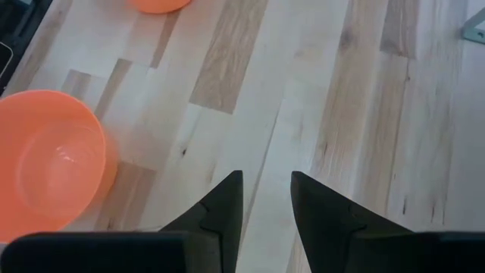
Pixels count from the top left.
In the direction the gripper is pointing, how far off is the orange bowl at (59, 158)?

4.5 inches

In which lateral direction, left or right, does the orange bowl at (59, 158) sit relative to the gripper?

left

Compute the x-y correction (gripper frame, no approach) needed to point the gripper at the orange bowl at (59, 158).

7.3 inches left / 1.7 inches down

